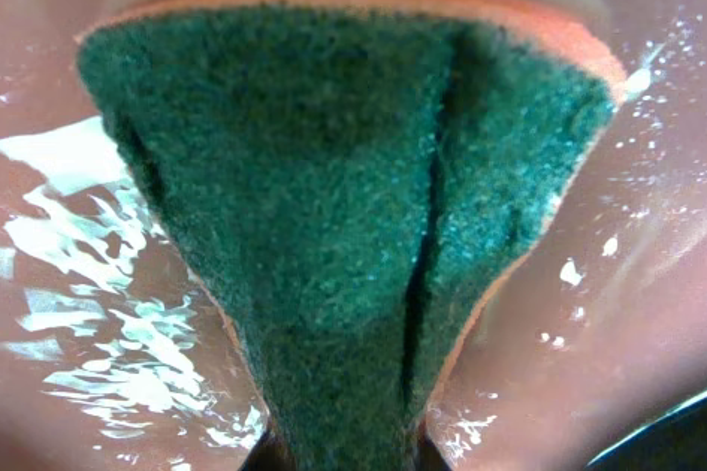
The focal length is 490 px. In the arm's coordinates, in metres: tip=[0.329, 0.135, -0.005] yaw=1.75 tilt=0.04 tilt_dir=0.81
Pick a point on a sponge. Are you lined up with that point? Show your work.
Sponge: at (352, 127)
Where the gripper would land: (340, 411)
Offset right in the image ≈ 0.001 m
Offset up in the image ≈ 0.061 m
Image right, in the arm's axes = (cos(yaw), sin(yaw)) = (cos(1.75), sin(1.75)) = (-0.178, 0.984)
Image up, in the arm's axes = (-sin(yaw), cos(yaw)) = (-0.984, -0.178)
Move = offset right * image right + offset up * image up = 0.001 * (-0.178, 0.984) + 0.061 * (-0.984, -0.178) = (-0.060, -0.010) m
Target = tip + move = (0.329, 0.135) + (-0.060, -0.010) = (0.269, 0.125) m
Length of the move = sqrt((-0.060)^2 + (-0.010)^2) = 0.061 m
Lined up (within 0.02 m)? 0.061 >= 0.02, so no
